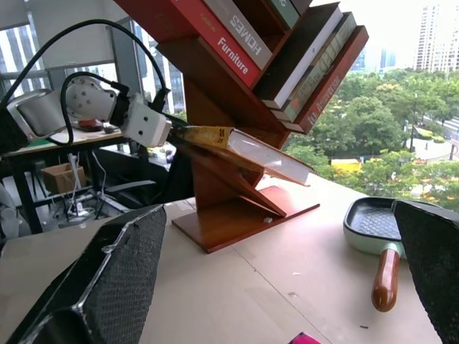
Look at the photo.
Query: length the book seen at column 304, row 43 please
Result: 191 mm.
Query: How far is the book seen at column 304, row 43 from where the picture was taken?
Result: 496 mm.
